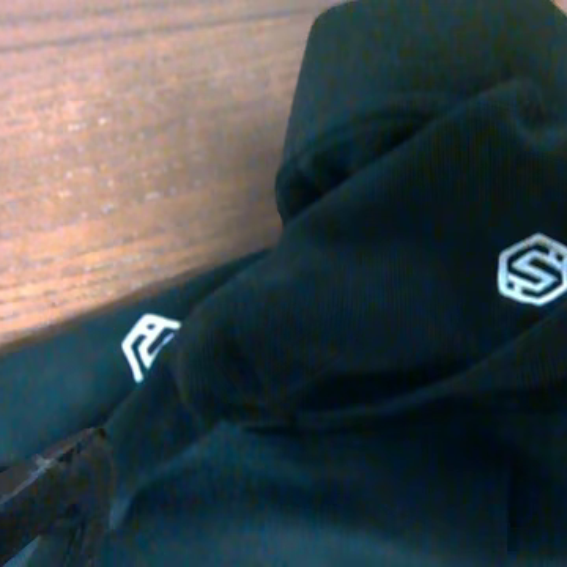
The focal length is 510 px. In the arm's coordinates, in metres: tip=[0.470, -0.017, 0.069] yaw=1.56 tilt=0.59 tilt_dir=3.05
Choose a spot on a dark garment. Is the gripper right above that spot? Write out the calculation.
Dark garment: at (503, 301)
Going straight down, the gripper lands at: (348, 427)
Error right in the picture ≈ 0.046 m
Error up in the picture ≈ 0.038 m
Picture right, in the arm's axes = (cos(yaw), sin(yaw)) = (cos(1.56), sin(1.56)) = (0.011, 1.000)
Picture up, in the arm's axes = (-sin(yaw), cos(yaw)) = (-1.000, 0.011)
Move = error right * picture right + error up * picture up = 0.046 * (0.011, 1.000) + 0.038 * (-1.000, 0.011) = (-0.037, 0.046) m
New position = tip + move = (0.470, -0.017) + (-0.037, 0.046) = (0.433, 0.029) m
Distance to move = sqrt((-0.037)^2 + 0.046^2) = 0.059 m
Lined up (within 0.02 m)? 0.059 >= 0.02, so no
